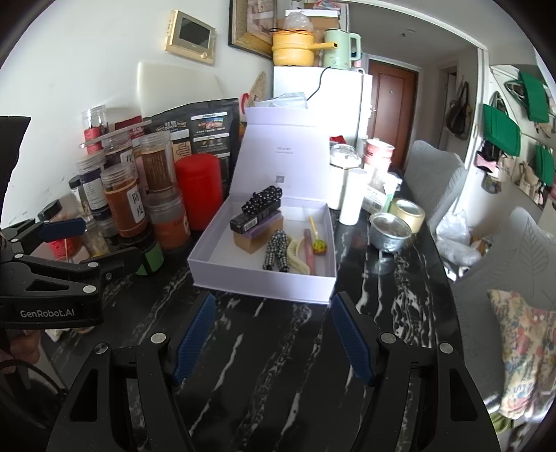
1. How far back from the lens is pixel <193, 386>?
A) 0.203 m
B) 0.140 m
A) 0.203 m
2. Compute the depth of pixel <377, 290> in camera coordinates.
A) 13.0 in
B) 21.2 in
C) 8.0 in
A) 13.0 in
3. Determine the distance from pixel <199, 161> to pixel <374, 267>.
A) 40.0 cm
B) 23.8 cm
A) 40.0 cm
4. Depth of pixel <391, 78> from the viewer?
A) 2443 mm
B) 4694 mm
A) 2443 mm
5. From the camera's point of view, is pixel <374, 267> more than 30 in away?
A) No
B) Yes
A) No
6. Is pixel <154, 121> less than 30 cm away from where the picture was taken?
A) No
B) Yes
A) No
